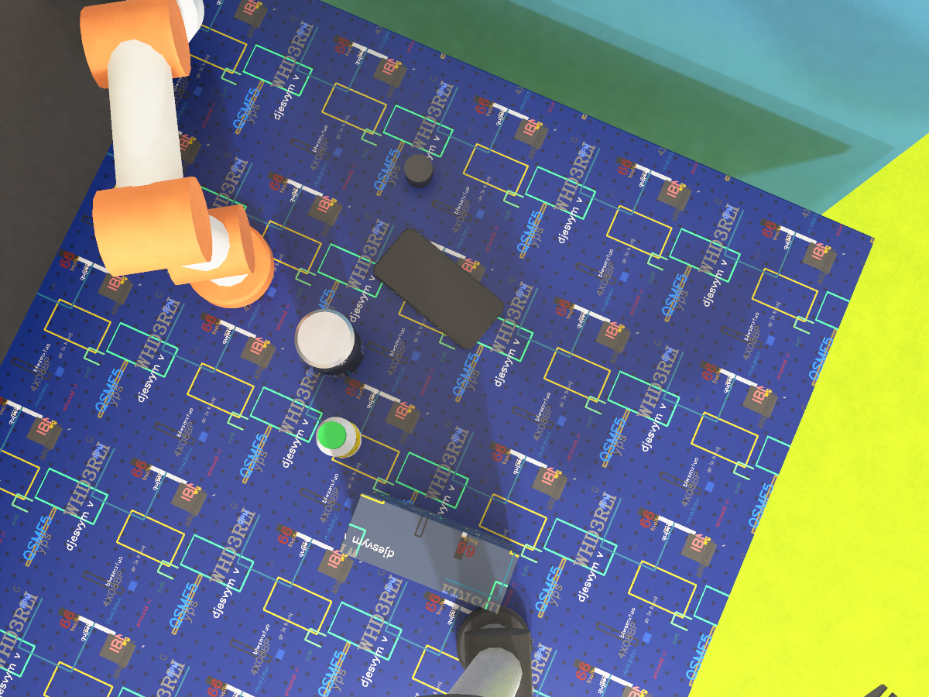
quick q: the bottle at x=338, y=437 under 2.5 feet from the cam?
no
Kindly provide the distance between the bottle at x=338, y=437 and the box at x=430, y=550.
around 0.6 feet
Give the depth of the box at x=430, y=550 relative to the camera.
around 3.6 feet
